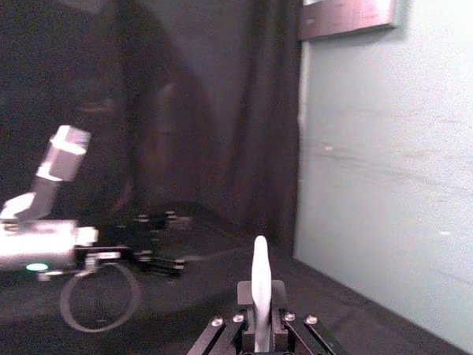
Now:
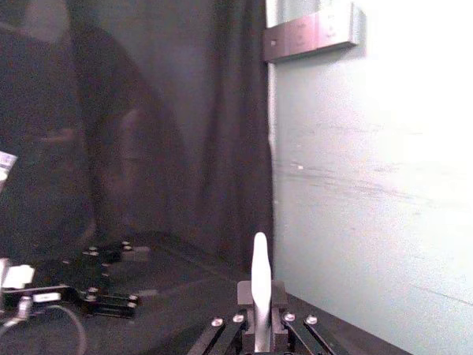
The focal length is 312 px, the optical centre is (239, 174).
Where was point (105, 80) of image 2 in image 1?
[144, 55]
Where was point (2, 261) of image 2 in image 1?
[72, 222]
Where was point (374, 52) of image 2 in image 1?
[415, 35]
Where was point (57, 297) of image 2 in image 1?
[117, 256]
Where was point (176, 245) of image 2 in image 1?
[206, 216]
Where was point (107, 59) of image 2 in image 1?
[147, 34]
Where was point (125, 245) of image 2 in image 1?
[169, 215]
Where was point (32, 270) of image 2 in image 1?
[95, 231]
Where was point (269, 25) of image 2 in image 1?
[306, 2]
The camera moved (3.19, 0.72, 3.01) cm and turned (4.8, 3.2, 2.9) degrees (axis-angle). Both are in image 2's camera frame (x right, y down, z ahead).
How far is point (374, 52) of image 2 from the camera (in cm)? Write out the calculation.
In image 1: (415, 35)
Lens distortion: small
With the camera's turn undone = (415, 35) rotated by (-4.8, -3.2, -2.9) degrees = (381, 61)
Shift in y = 61 - 52 = 9 px, too small to triangulate
Depth ~ 68.9 cm
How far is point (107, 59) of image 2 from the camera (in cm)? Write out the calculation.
In image 1: (147, 34)
Lens distortion: small
With the camera's turn undone = (147, 34) rotated by (-4.8, -3.2, -2.9) degrees = (125, 67)
Shift in x = 125 - 107 = 18 px
Pixels from centre = 125 - 239 = -114 px
Depth = (focal length * move right - pixels from centre * move ahead) / shift = (312 * 3.19 - (-114) * 3.01) / 18 = (995.28 - (-343.14)) / 18 = 1338.42 / 18 = 74.4 cm
